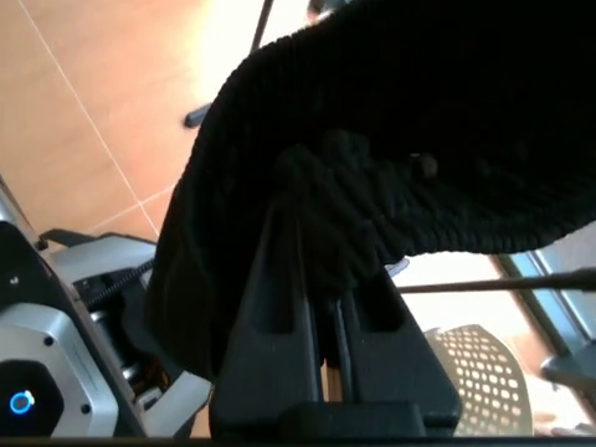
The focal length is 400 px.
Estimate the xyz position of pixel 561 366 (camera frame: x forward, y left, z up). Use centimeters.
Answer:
(133.4, -84.8, -46.2)

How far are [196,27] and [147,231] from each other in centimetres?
68.7

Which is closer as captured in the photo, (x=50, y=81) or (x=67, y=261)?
(x=67, y=261)

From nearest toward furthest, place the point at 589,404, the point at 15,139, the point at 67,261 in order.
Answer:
the point at 67,261 → the point at 15,139 → the point at 589,404

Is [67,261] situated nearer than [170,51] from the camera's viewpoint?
Yes

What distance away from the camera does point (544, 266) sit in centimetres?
135.8

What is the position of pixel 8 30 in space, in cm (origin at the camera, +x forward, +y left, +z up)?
(114.8, 86.1, 57.4)

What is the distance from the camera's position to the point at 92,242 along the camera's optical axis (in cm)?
90.5

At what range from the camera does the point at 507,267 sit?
1384 mm

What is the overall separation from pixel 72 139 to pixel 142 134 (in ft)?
0.648

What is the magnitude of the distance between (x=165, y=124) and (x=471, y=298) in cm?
113.8

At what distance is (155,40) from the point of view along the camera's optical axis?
126.3 centimetres

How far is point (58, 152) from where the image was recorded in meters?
1.137

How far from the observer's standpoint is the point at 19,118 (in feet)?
3.680

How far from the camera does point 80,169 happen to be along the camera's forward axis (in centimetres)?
114.5

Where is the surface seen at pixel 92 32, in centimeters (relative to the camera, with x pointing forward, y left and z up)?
(121.6, 63.8, 59.2)

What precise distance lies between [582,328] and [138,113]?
62.32 inches

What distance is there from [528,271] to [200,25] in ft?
4.385

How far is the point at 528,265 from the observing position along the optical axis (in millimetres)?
1342

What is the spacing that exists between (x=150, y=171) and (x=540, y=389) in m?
1.451

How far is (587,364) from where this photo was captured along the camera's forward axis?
1287 millimetres

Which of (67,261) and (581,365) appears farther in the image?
(581,365)

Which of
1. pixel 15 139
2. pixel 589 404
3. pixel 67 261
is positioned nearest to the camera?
pixel 67 261
